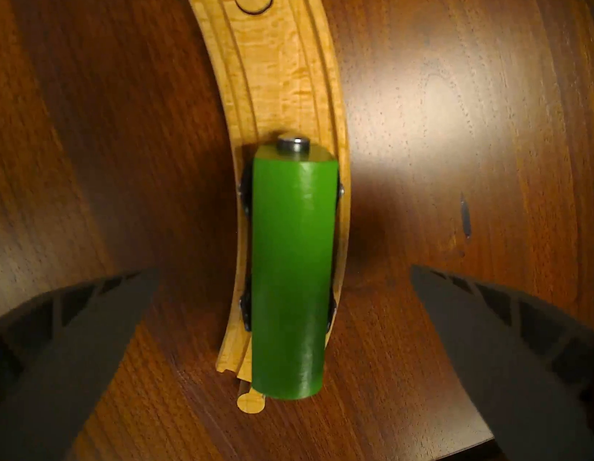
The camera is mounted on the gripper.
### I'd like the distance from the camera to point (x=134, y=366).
160 millimeters

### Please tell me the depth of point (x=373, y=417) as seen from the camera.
174 millimeters

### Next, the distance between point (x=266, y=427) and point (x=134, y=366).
70 millimeters

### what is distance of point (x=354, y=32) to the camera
114 millimeters

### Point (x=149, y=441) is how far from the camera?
177 millimeters

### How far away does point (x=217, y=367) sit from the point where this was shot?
147 millimeters

